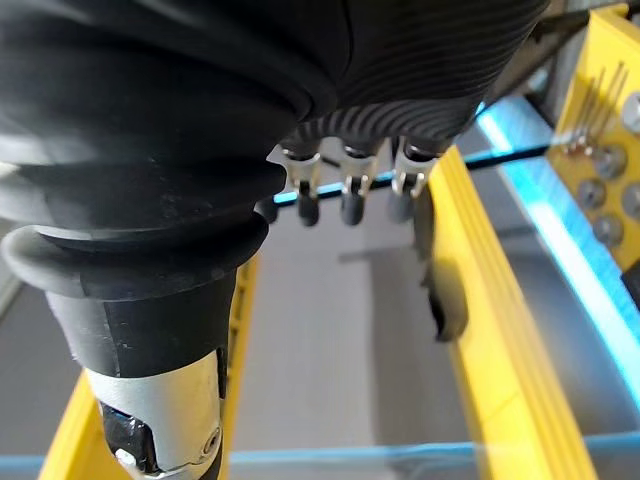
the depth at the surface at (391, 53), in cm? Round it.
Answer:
6 centimetres
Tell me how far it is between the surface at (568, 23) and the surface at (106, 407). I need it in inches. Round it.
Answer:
46 inches
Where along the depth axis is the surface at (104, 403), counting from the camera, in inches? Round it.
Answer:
3 inches
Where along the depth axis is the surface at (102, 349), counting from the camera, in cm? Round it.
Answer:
7 centimetres
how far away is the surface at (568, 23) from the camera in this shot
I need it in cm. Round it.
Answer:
76 centimetres
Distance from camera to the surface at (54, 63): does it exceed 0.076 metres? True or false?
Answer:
false
